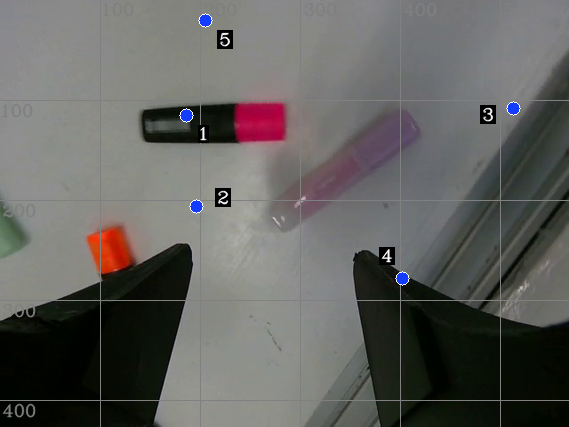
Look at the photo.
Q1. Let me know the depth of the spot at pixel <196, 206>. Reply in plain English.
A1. The camera is 27 centimetres from the spot at pixel <196, 206>.

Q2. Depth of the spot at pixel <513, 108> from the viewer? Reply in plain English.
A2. Roughly 23 centimetres.

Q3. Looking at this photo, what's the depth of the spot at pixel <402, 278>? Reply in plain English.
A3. Around 11 centimetres.

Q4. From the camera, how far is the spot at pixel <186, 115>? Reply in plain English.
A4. Looks like 24 centimetres.

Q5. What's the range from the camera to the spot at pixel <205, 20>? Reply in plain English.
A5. Approximately 24 centimetres.

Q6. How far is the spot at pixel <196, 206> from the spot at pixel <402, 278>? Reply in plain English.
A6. 20 centimetres

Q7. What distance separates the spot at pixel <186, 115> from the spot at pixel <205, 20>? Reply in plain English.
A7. Best guess: 7 centimetres.

